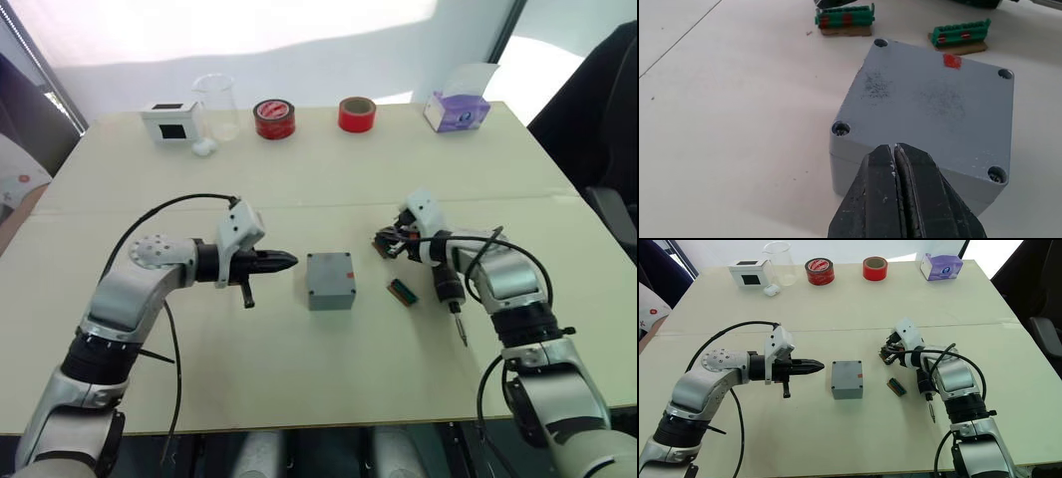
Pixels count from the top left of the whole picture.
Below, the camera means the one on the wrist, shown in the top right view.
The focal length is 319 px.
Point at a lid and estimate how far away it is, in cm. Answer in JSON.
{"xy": [933, 106], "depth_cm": 13.6}
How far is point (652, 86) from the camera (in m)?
0.199
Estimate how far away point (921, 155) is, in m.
0.087
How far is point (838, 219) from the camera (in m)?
0.066
